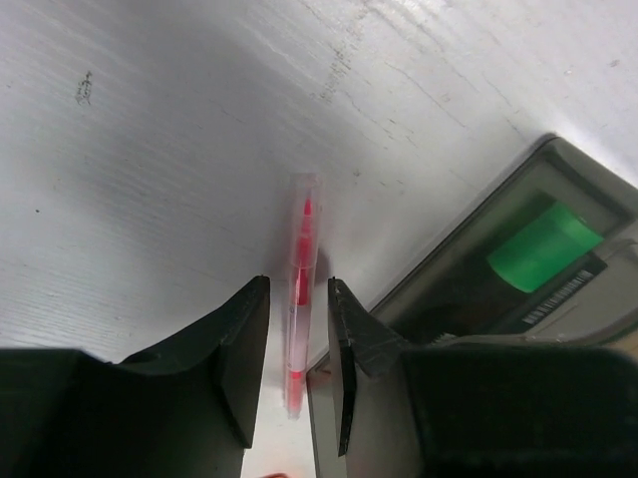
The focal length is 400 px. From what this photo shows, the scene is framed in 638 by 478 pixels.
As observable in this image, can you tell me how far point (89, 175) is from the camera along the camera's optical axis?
0.372 feet

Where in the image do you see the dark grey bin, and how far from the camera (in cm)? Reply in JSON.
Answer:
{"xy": [454, 250], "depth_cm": 15.5}

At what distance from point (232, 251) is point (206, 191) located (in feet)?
0.09

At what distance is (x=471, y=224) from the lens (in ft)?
0.49

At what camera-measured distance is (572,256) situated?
14.5 cm

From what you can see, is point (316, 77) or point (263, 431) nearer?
point (316, 77)

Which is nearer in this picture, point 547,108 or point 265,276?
point 547,108

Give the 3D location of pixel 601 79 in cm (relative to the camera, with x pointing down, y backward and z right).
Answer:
(-4.8, -12.0, 8.5)

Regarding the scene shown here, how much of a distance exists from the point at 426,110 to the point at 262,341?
8.8 cm

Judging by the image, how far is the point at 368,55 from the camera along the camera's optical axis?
0.10 metres

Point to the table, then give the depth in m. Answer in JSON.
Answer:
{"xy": [149, 148], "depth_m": 0.111}

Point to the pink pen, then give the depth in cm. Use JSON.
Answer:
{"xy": [301, 289], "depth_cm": 15.4}

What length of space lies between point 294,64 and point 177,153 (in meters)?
0.04

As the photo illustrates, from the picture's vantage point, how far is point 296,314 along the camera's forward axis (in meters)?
0.16

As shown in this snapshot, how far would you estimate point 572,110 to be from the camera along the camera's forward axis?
125mm

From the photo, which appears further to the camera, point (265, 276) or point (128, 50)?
point (265, 276)

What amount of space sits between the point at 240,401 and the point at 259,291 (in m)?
0.04

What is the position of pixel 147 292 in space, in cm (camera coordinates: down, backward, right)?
(2.0, -14.8, -6.5)

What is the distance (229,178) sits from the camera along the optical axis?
0.12 metres

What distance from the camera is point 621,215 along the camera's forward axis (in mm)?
143
